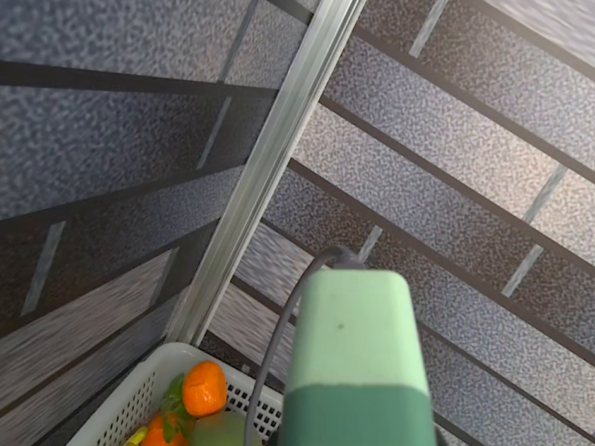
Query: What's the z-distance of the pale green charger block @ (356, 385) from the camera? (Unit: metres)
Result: 0.075
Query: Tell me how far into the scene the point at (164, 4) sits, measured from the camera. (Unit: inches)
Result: 10.1
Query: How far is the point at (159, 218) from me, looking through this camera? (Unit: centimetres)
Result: 40.2
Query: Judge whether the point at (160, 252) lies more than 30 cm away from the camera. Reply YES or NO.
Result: YES
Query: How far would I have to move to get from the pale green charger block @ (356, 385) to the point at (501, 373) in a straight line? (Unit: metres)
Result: 0.531
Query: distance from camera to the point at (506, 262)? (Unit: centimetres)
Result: 48.6
